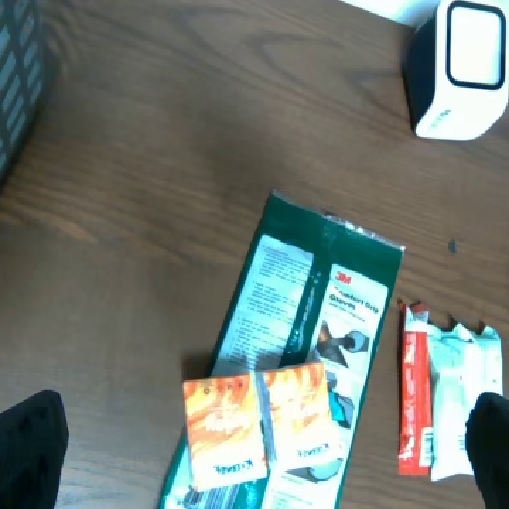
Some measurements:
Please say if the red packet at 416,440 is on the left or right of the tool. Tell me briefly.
My answer: right.
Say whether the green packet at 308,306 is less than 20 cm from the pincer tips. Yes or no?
no
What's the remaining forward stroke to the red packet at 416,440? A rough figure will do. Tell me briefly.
21 cm or so.
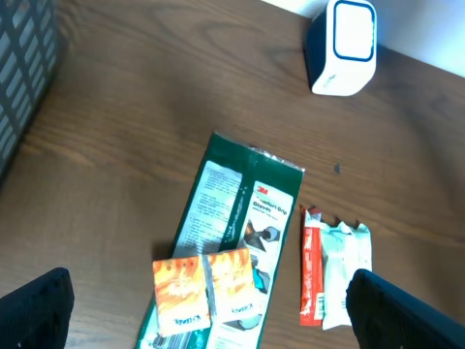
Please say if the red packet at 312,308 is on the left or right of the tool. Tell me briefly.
My answer: right.
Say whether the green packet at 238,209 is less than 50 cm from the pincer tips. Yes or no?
yes
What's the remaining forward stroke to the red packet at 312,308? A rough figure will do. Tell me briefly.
21 cm or so.
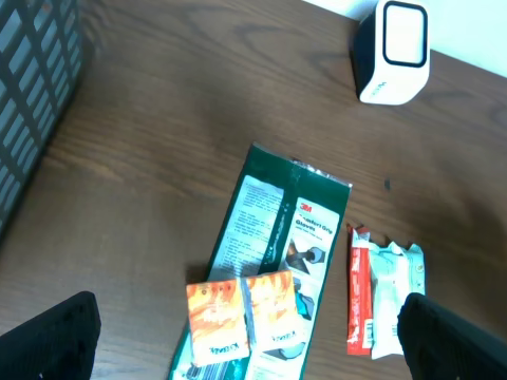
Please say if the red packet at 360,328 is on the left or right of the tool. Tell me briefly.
My answer: right.
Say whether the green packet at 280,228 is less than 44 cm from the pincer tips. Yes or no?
yes
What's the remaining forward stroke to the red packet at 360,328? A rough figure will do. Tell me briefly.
21 cm or so.
